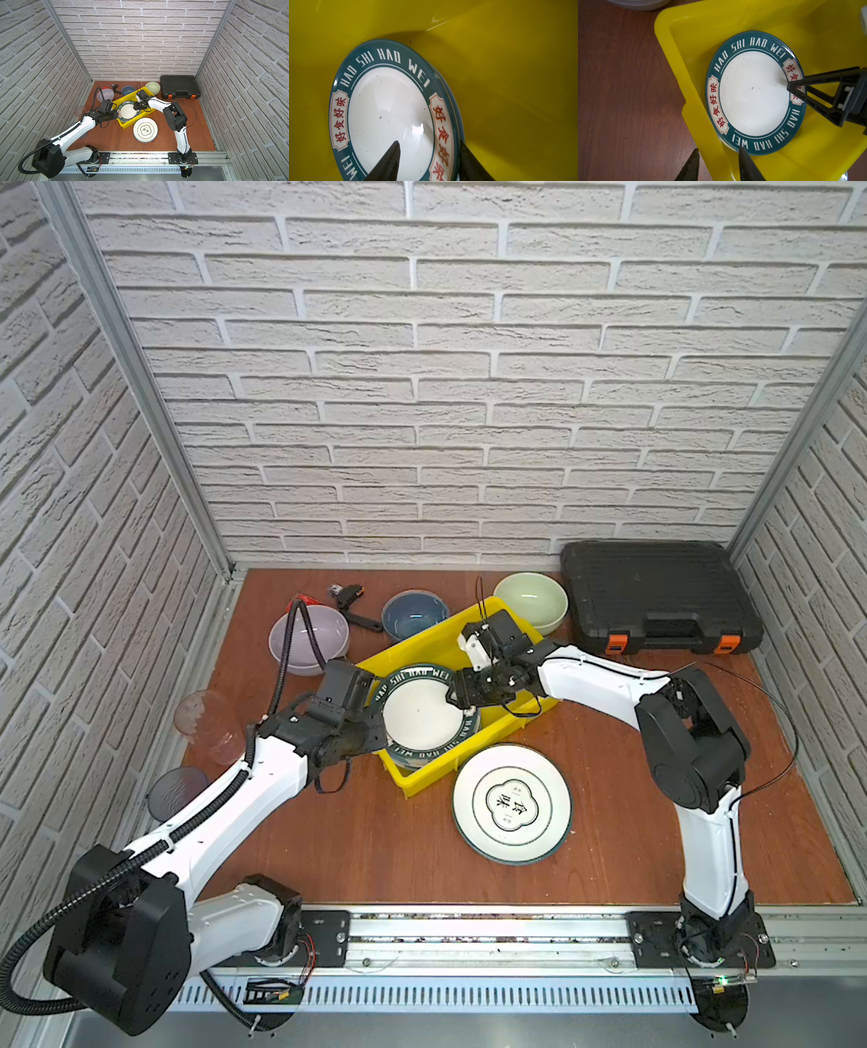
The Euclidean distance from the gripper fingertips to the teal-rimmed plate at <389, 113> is 0.07m.
